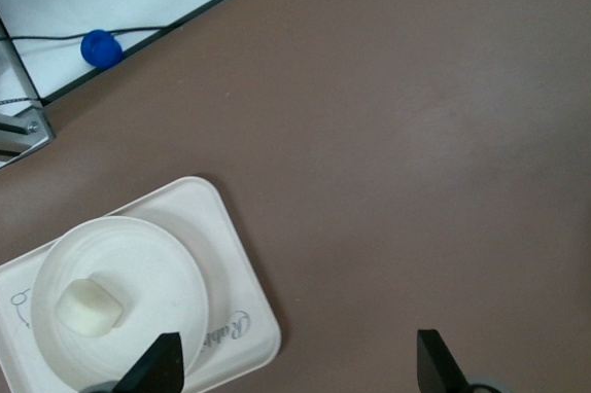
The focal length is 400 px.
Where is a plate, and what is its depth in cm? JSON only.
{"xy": [142, 265], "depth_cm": 43.9}
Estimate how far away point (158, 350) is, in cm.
13.2
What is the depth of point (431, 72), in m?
0.422
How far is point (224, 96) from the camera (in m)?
0.439
